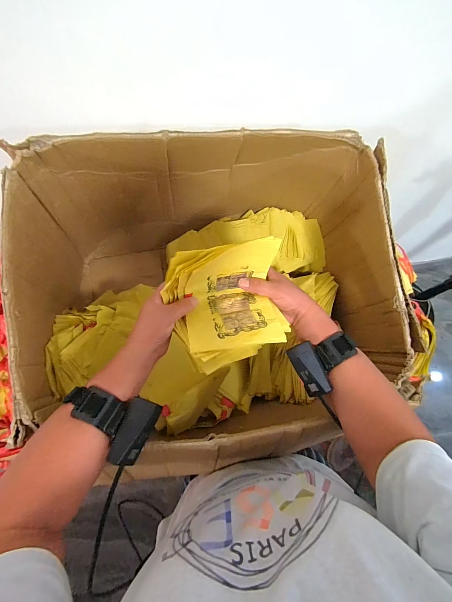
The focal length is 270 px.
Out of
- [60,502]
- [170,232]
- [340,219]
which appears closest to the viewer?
[60,502]

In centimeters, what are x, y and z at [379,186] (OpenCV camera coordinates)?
(25.2, -18.9, 44.4)

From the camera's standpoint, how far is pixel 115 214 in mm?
650

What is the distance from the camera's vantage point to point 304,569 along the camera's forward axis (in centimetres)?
19.3

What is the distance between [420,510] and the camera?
236 millimetres

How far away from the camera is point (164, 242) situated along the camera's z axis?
2.419 feet

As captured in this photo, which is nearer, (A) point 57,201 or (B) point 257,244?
(B) point 257,244

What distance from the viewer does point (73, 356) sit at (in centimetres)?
45.4

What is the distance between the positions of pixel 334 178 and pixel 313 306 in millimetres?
322

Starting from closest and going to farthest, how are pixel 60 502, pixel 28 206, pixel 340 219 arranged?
pixel 60 502
pixel 28 206
pixel 340 219

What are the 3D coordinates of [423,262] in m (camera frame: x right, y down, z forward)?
(1.065, -0.206, 1.456)

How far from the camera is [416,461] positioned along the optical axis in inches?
10.83

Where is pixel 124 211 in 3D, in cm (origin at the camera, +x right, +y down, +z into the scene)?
(-24.1, -21.3, 64.3)

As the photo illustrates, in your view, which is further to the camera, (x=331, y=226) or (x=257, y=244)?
(x=331, y=226)

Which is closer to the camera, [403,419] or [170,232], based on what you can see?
[403,419]

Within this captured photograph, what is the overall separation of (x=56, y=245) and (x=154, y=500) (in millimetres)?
549

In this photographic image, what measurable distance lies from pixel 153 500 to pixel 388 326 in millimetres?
575

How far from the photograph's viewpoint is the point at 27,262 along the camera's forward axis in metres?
0.40

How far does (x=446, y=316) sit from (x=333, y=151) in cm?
134.7

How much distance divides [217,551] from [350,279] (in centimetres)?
53.7

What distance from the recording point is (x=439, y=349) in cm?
141.3

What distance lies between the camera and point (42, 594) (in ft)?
0.69

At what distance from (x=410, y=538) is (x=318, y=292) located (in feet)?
1.54
